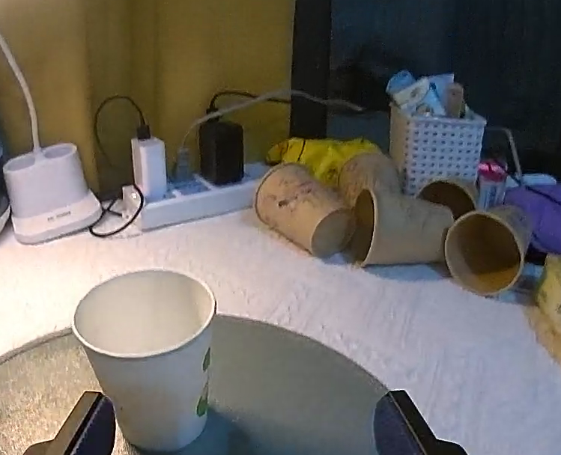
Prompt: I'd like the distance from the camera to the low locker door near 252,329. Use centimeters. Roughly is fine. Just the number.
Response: not in view

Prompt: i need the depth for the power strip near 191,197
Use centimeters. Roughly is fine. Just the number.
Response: 53

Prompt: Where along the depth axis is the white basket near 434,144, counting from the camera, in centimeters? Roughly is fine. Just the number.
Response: 53

